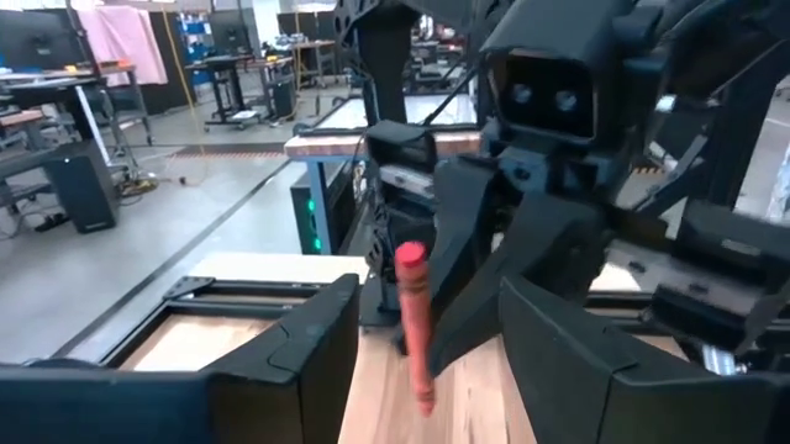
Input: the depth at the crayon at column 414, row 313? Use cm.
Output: 12.7
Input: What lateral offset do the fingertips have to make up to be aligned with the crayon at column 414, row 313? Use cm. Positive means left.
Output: 0.5
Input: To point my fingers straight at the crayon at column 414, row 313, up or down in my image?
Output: down
